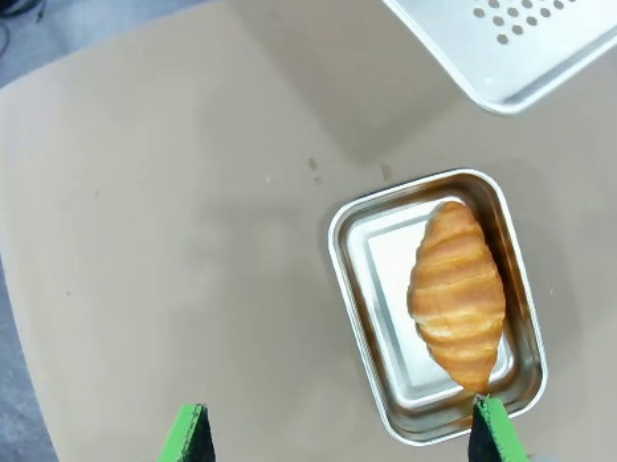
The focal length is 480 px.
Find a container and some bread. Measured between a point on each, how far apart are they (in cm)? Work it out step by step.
Container: at (376, 232), depth ≈ 36.8 cm
Bread: at (456, 295), depth ≈ 33.0 cm
Difference across the image ≈ 7.1 cm
Depth difference = 36.8 - 33.0 = 3.8 cm
Total distance = √(difference across the image² + depth difference²) = √(7.1² + 3.8²) = 8.1 cm
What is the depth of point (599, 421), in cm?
37.7
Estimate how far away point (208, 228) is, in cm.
38.0
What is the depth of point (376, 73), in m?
0.361
